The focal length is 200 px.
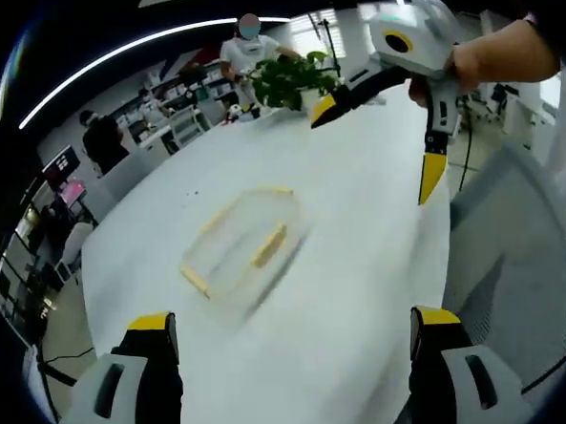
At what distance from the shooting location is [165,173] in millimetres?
794

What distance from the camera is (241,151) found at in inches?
26.62

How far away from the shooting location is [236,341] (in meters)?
0.221

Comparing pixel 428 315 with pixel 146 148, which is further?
pixel 146 148

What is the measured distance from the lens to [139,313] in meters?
0.283

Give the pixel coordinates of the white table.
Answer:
[364, 228]

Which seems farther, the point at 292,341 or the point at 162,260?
the point at 162,260

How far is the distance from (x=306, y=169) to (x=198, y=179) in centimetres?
36.3

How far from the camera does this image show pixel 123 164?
2.605 feet

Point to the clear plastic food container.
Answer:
(238, 249)

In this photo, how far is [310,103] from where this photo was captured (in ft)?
2.370

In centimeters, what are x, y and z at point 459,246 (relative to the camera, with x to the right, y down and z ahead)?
(29.1, 5.5, 23.6)

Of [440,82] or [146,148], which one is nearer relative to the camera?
[440,82]

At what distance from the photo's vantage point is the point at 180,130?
2491 millimetres

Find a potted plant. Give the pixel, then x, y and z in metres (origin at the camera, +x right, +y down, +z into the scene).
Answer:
(285, 80), at (0.005, -0.499, 0.656)

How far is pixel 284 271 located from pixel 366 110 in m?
0.743

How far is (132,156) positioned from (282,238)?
1033 millimetres

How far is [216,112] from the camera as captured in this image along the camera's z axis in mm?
2231

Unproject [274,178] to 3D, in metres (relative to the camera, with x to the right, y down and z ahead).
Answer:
(-0.021, -0.080, 0.477)

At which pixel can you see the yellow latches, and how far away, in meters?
[268, 245], 0.236 meters

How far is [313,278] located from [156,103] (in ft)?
15.471
